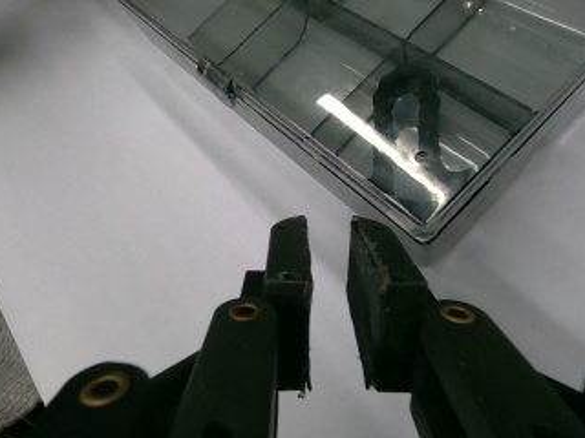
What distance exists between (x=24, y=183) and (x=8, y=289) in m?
0.062

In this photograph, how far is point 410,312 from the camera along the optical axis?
0.229 feet

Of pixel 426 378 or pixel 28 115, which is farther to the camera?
pixel 28 115

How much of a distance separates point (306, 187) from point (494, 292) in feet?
0.271

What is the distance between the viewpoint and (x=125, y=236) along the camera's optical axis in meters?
0.191

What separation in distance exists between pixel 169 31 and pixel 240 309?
0.441 feet

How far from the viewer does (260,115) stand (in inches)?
5.33

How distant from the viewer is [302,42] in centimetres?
19.7

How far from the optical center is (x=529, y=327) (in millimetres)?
131

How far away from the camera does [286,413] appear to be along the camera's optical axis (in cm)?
14.4

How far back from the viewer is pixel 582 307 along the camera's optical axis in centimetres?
12.9

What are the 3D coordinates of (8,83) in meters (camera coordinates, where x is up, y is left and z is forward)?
(0.092, 0.192, 0.264)

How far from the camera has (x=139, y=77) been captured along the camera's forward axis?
0.227 m

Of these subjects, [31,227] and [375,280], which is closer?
[375,280]

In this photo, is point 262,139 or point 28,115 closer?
point 262,139

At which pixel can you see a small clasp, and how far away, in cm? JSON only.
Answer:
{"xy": [216, 77], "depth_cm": 14.6}

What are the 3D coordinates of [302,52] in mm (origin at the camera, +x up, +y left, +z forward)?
(82, -5, 195)

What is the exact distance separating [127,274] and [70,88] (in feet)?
0.444
